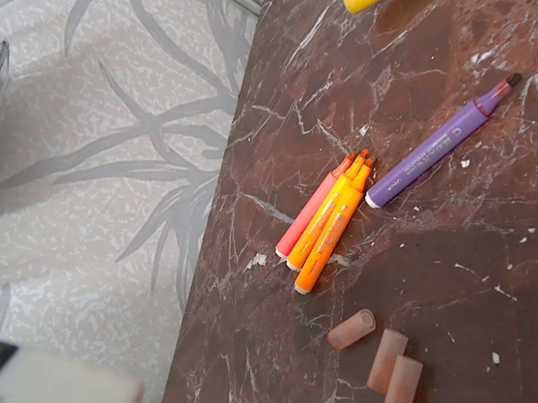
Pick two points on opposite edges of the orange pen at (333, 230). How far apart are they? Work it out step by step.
Real size ~ 12.1 cm
Edges: (301, 292), (370, 160)
Size in pixels = sqrt((370 - 301)**2 + (292 - 160)**2) = 149 px
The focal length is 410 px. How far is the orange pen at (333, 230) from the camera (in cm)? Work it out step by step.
Distance from the camera = focal length * real size / size in pixels = 410 * 12.1 / 149 = 33.3 cm
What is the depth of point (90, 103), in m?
0.66
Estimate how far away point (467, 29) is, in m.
0.29
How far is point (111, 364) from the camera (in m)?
0.66
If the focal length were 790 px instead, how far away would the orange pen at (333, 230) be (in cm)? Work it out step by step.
Distance from the camera = focal length * real size / size in pixels = 790 * 12.1 / 149 = 64.2 cm
